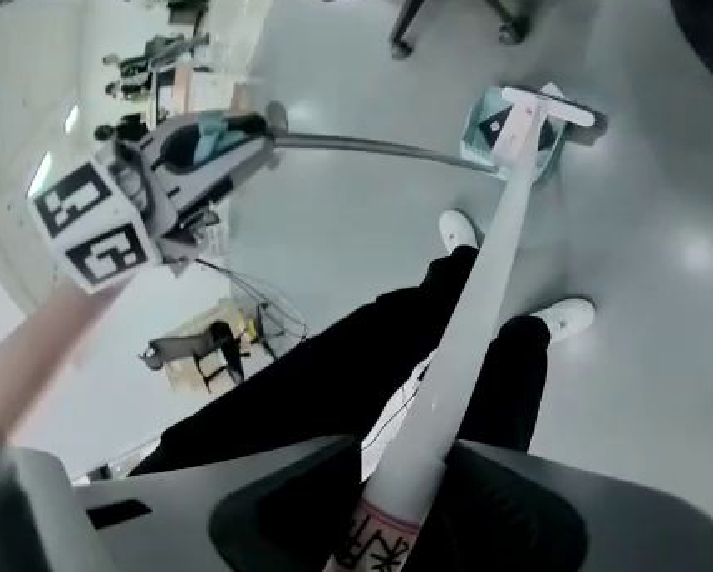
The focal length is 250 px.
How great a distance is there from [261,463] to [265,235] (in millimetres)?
2112

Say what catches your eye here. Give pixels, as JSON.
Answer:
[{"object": "printed label band", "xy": [369, 561]}]

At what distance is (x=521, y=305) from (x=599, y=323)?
23.6 cm

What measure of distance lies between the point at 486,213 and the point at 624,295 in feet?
1.492

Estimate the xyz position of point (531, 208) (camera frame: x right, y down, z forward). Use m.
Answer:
(0.472, -0.227, 0.584)

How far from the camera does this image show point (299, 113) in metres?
1.291

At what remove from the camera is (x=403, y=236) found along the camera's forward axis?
0.961m

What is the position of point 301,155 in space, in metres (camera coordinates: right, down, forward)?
(-0.320, -0.731, 1.357)

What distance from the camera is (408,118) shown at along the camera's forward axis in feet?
2.647

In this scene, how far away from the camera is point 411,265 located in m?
0.963

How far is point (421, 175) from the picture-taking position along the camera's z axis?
0.830 m

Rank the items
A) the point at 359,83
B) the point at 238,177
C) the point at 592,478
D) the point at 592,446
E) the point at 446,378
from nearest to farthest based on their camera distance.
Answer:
the point at 592,478
the point at 446,378
the point at 238,177
the point at 592,446
the point at 359,83

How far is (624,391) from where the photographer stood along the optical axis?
0.438m

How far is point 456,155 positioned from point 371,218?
0.446m

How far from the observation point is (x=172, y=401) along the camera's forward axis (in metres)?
2.579

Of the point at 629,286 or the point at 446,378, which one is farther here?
the point at 629,286

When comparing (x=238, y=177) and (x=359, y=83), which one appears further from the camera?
(x=359, y=83)

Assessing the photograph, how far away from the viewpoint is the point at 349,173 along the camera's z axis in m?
1.102
